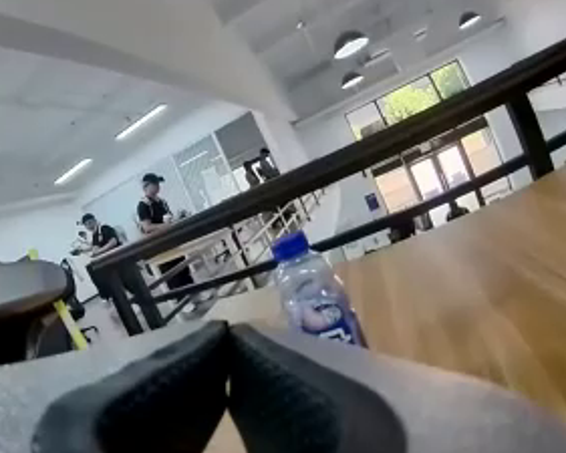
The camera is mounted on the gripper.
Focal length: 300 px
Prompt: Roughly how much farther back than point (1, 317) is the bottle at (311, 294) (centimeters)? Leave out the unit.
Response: 18.6

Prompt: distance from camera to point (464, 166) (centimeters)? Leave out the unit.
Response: 638.3

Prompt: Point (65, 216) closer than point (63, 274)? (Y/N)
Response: N

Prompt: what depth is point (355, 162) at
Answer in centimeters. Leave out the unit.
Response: 83.2

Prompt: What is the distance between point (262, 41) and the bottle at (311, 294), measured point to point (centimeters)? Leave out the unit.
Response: 587.6

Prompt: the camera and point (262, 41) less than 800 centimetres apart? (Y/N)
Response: Y

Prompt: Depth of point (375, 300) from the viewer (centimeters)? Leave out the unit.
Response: 55.3

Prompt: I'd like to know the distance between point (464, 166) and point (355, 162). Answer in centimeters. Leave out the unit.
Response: 681.8

